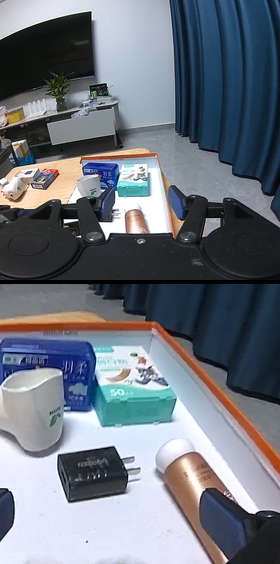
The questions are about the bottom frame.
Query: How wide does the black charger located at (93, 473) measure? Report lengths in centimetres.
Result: ~3.5 centimeters.
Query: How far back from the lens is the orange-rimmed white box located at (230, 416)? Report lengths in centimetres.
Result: ~28.9 centimeters.
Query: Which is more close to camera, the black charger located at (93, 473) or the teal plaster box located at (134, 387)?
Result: The black charger.
